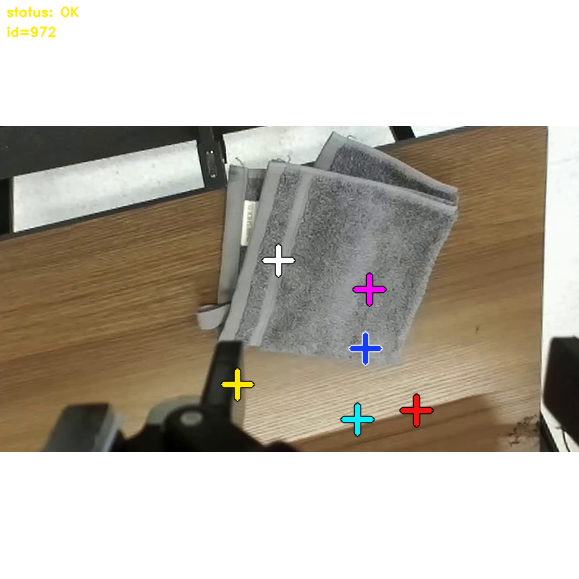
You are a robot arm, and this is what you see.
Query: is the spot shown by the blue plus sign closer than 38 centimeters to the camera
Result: No
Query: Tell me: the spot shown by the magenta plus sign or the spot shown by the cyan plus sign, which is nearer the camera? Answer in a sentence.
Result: Between the spot shown by the magenta plus sign and the spot shown by the cyan plus sign, the one that comes first in depth is the spot shown by the magenta plus sign.
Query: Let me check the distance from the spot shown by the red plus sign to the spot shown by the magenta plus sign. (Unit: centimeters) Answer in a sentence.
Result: The actual distance between the spot shown by the red plus sign and the spot shown by the magenta plus sign is close to 17.9 centimeters.
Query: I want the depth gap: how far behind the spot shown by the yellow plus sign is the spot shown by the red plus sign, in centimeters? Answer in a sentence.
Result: The front-to-back separation from the spot shown by the yellow plus sign back to the spot shown by the red plus sign is 44.5 centimeters.
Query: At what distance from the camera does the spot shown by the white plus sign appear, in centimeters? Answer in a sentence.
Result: The distance between the lens and the spot shown by the white plus sign is 45.2 centimeters.
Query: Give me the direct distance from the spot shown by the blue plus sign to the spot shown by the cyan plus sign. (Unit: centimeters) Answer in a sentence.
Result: The spot shown by the cyan plus sign lies at a distance from the spot shown by the blue plus sign of about 11.6 centimeters.
